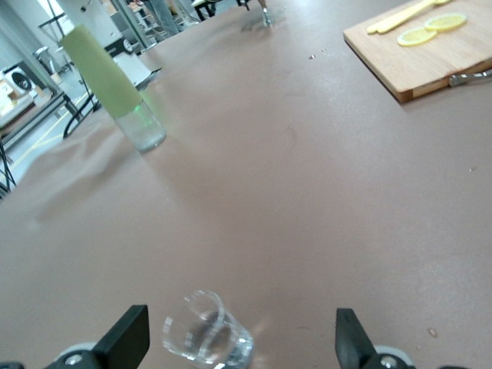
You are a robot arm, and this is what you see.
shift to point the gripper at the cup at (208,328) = Left by 3.6 centimeters, down by 5.9 centimeters
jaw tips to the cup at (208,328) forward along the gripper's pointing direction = 9.2 centimeters
